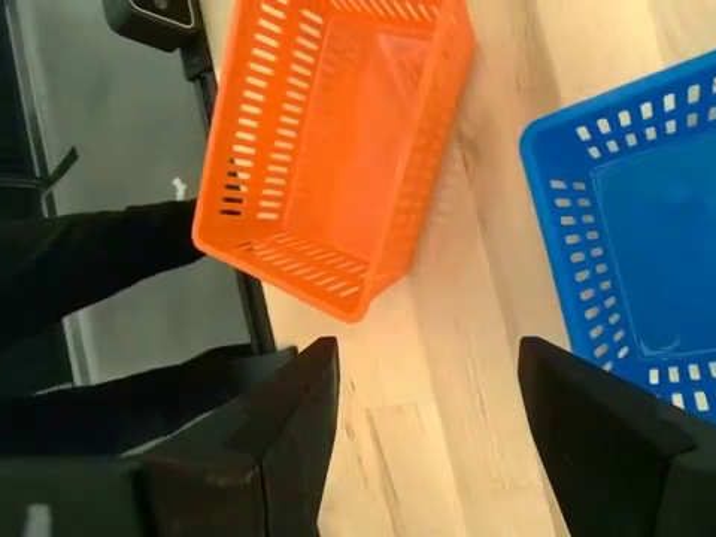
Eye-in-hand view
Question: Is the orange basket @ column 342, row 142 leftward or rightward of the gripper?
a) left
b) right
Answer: a) left

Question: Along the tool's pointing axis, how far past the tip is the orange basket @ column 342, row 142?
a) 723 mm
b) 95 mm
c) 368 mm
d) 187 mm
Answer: d) 187 mm

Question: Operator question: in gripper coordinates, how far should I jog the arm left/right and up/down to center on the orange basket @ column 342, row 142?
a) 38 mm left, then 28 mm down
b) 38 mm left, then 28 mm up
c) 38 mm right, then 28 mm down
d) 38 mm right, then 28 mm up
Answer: b) 38 mm left, then 28 mm up

